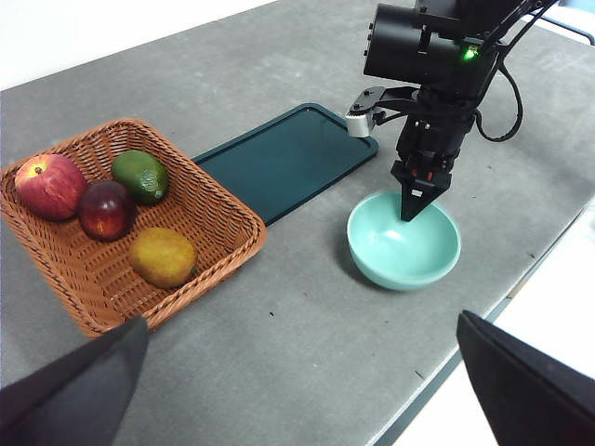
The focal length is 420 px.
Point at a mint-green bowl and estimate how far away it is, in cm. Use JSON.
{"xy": [404, 252], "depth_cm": 49.9}
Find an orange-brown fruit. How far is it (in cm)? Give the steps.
Pixel: (164, 256)
Opposite edges: (145, 279), (181, 234)
Apparent size = √((181 - 145)² + (279 - 234)²) = 58 px
Actual size ≈ 5.7 cm
Depth = focal length · actual size / apparent size = 420 · 5.7 / 58 = 41.3 cm
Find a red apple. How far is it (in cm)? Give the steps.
Pixel: (48, 184)
Opposite edges: (33, 212), (67, 159)
Apparent size = √((67 - 33)² + (212 - 159)²) = 63 px
Actual size ≈ 7.0 cm
Depth = focal length · actual size / apparent size = 420 · 7.0 / 63 = 46.7 cm
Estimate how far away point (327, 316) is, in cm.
44.5
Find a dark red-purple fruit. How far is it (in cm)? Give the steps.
Pixel: (105, 209)
Opposite edges: (95, 184), (116, 238)
Apparent size = √((116 - 95)² + (238 - 184)²) = 58 px
Actual size ≈ 6.4 cm
Depth = focal length · actual size / apparent size = 420 · 6.4 / 58 = 46.3 cm
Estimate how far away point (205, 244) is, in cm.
49.5
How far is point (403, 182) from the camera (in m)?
0.474
